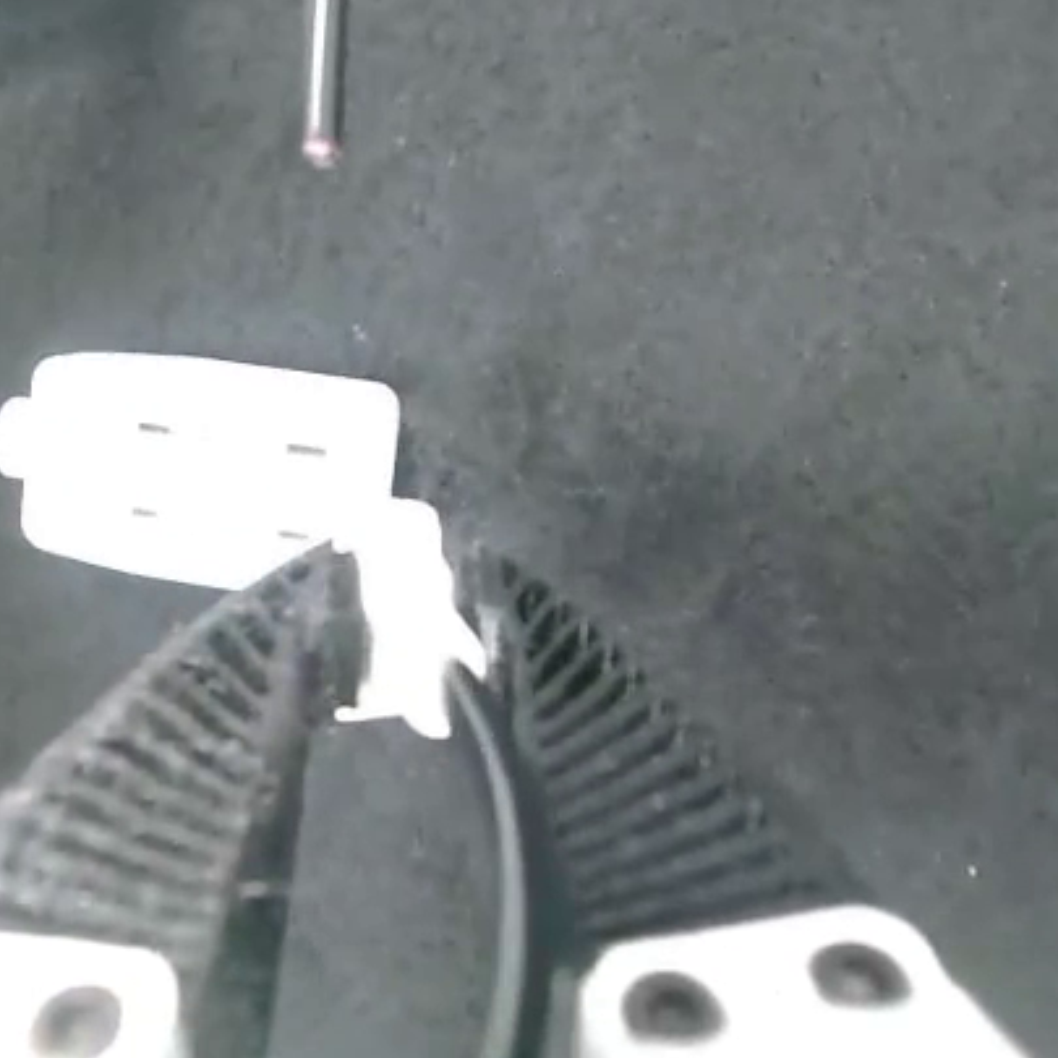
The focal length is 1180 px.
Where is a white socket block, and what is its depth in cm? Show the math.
Location: (207, 474)
Edges: (176, 579), (207, 359)
Size in the image = sqrt((207 - 176)^2 + (579 - 359)^2) = 222 px
Actual size ≈ 3.0 cm
Depth = focal length * actual size / size in the image = 1180 * 3.0 / 222 = 15.9 cm
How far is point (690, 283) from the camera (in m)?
0.171
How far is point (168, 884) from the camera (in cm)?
8.3
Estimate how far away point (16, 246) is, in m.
0.176
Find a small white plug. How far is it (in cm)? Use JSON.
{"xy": [408, 649], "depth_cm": 12.2}
